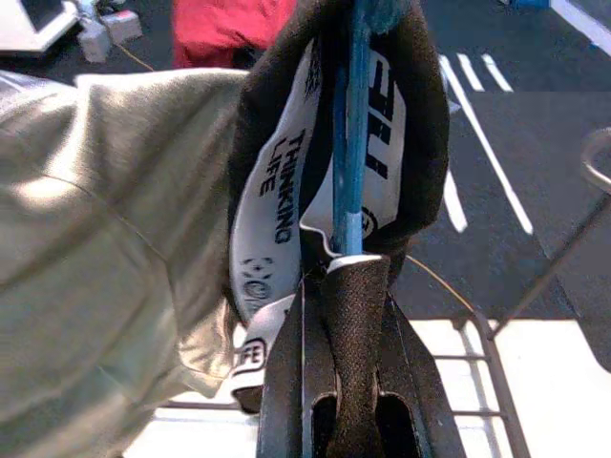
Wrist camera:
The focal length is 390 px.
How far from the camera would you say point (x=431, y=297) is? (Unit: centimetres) In camera coordinates, point (x=431, y=297) has a depth of 94.5 centimetres.
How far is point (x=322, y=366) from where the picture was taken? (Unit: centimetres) Point (x=322, y=366) has a depth from the camera of 6.8 centimetres.
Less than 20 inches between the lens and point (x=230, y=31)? no
